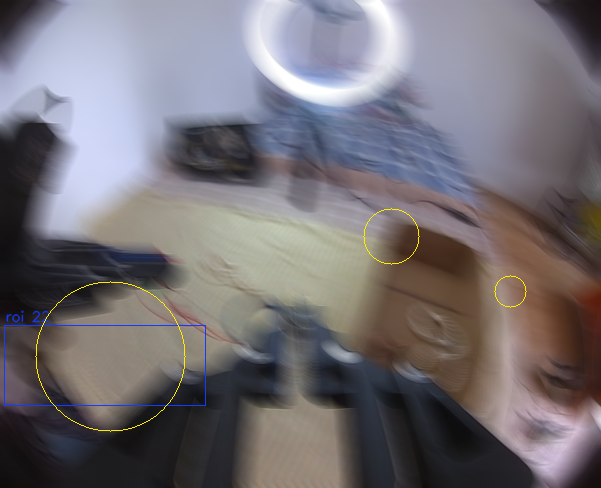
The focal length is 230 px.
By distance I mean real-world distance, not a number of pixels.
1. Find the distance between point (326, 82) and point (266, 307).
Around 38.3 centimetres
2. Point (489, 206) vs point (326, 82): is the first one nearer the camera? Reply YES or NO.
NO
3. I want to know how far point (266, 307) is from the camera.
Around 30.9 centimetres
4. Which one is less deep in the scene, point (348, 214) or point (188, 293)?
Point (188, 293)
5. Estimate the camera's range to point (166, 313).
Around 29.4 centimetres
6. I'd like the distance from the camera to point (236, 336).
Around 27.6 centimetres
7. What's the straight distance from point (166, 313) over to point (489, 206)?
Around 173.3 centimetres
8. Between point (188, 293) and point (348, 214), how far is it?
Around 32.6 centimetres
